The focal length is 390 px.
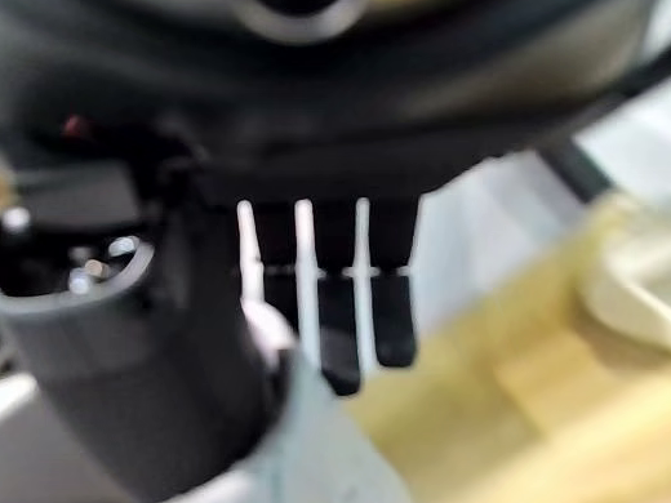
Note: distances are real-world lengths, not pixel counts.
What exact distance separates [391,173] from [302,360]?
4.8 cm

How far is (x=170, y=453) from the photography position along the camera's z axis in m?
0.06

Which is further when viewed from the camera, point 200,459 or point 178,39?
point 200,459

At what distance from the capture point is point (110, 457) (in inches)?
2.45

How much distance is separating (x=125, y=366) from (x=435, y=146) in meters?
0.06

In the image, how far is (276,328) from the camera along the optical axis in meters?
0.10

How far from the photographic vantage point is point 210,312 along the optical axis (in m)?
0.06

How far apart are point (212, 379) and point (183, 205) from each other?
0.03 meters

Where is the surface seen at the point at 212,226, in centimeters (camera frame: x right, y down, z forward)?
(-2.2, -0.4, 6.9)

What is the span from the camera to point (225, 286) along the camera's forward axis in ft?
0.23

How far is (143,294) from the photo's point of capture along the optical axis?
0.174 ft

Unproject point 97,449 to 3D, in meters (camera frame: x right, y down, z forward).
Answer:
(-0.040, 0.033, 0.062)

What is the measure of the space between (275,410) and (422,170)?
5.6cm

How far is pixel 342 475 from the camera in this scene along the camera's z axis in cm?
9.4

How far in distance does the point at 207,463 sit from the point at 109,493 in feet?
0.16

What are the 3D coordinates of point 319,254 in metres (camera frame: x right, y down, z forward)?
(-0.006, 0.001, 0.133)

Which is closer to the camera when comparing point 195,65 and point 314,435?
point 195,65

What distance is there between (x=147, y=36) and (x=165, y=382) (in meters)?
0.05

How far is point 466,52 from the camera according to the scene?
1.88 inches

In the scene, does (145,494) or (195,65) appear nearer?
(195,65)

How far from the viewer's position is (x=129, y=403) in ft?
0.19
